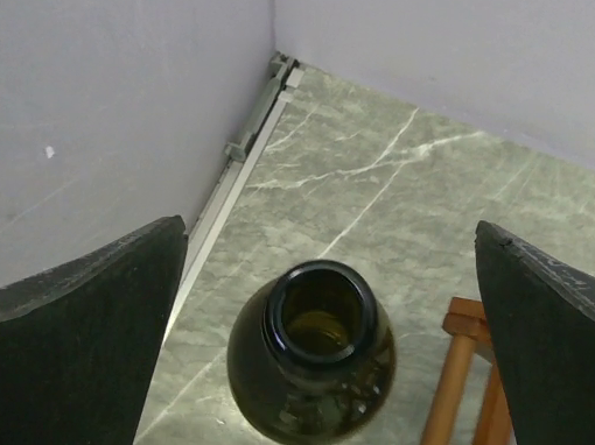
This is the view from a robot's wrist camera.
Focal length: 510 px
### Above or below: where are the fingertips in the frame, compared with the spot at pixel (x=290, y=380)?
Above.

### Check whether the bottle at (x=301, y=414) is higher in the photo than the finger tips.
No.

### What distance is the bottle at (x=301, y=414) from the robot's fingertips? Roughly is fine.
Approximately 4 inches.

